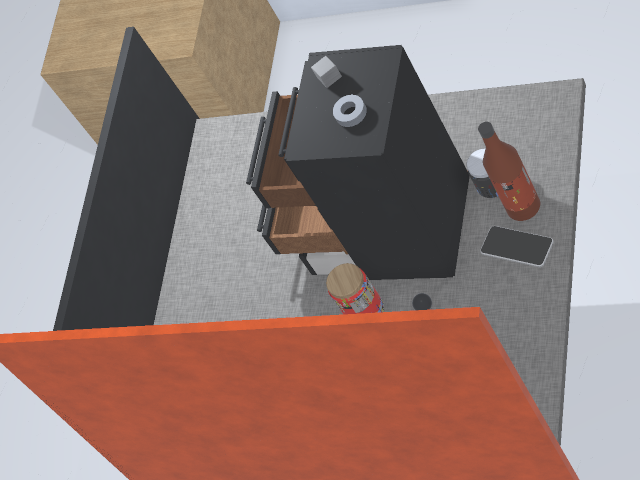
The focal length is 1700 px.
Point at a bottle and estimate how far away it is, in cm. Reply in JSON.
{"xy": [508, 176], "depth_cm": 351.6}
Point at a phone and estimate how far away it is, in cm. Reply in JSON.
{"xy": [517, 246], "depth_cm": 361.3}
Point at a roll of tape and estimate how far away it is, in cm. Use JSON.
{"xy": [354, 115], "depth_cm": 331.9}
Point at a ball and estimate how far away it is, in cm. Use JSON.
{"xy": [422, 302], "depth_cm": 358.8}
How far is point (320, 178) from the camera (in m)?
3.38
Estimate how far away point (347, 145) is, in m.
3.31
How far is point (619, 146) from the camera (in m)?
4.81
